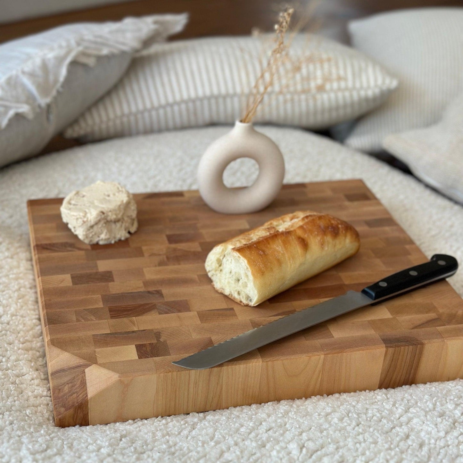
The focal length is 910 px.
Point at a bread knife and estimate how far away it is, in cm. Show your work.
Position in the image: (325, 312)
Endpoints: (179, 365), (454, 261)
Span in the image = sqrt((454 - 179)^2 + (365 - 261)^2) = 294 px
True span ≈ 29.2 cm
Depth = focal length * true span / span in the image = 910 * 29.2 / 294 = 90.4 cm
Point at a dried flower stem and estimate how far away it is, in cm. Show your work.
Position in the image: (270, 66)
Endpoints: (247, 121), (292, 8)
Span in the image = sqrt((292 - 247)^2 + (121 - 8)^2) = 122 px
True span ≈ 13.8 cm
Depth = focal length * true span / span in the image = 910 * 13.8 / 122 = 102.9 cm
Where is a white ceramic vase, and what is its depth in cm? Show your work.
Position in the image: (232, 152)
Endpoints: (214, 210), (265, 136)
Span in the image = sqrt((265 - 214)^2 + (210 - 136)^2) = 90 px
True span ≈ 10.5 cm
Depth = focal length * true span / span in the image = 910 * 10.5 / 90 = 106.2 cm
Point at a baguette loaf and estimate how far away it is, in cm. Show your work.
Position in the image: (280, 255)
Endpoints: (210, 278), (355, 230)
Span in the image = sqrt((355 - 210)^2 + (278 - 230)^2) = 153 px
True span ≈ 15.8 cm
Depth = focal length * true span / span in the image = 910 * 15.8 / 153 = 94.0 cm
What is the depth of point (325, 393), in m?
0.88
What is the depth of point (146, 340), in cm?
86.5
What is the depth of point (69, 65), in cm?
123.4
